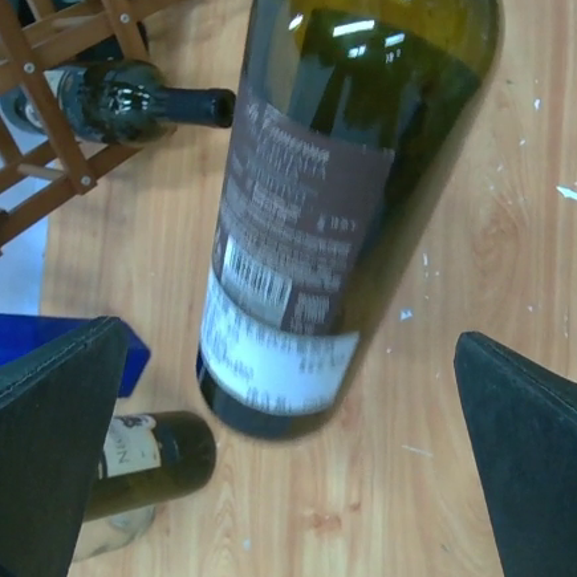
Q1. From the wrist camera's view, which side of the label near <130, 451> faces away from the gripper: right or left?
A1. left

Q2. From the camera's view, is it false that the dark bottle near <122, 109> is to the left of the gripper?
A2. no

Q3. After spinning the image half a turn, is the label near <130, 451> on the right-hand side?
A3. yes

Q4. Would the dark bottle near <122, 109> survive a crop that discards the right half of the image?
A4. yes

